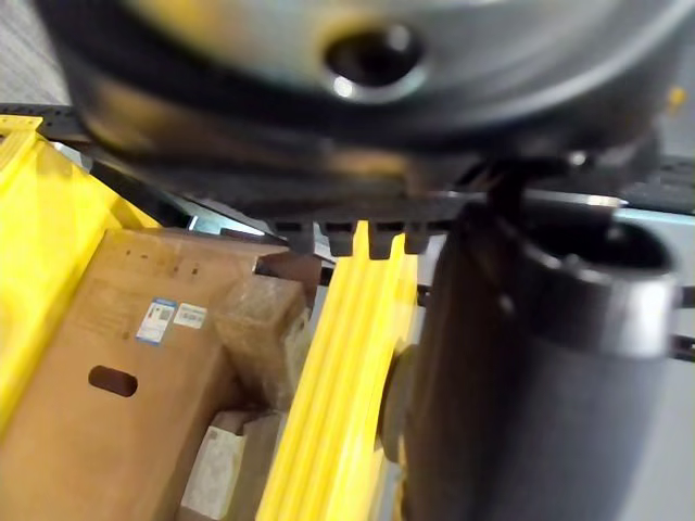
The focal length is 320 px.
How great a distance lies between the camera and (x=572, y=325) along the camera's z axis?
4.9cm

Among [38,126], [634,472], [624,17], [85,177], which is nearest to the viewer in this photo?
[624,17]

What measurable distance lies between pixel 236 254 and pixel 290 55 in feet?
1.596

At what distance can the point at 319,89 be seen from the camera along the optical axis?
1.67 inches

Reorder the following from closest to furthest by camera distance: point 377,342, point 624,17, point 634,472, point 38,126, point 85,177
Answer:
1. point 624,17
2. point 634,472
3. point 377,342
4. point 38,126
5. point 85,177

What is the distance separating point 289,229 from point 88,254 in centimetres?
61.3

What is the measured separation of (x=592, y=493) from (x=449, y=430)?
0.027m

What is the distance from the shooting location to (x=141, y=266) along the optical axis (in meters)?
0.514

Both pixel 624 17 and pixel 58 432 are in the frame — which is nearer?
pixel 624 17

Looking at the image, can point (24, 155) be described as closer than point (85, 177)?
Yes

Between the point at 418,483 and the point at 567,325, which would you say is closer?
the point at 567,325

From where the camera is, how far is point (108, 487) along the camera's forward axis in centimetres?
40.5

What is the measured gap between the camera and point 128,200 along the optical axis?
1.974 ft

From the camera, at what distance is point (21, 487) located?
1.423ft

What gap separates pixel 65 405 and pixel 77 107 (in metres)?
0.594

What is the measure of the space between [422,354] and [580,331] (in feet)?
0.111

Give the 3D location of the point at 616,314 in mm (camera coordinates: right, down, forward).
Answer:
(37, 4, 47)

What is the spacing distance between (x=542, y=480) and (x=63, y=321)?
2.195 feet

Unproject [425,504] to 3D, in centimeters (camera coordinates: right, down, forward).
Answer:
(1.5, 5.2, 7.7)

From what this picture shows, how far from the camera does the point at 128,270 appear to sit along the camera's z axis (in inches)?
20.27

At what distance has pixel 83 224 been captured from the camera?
0.518 metres

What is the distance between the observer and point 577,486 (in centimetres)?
6.0

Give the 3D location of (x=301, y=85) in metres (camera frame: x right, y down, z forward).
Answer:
(-0.008, -0.026, 0.042)
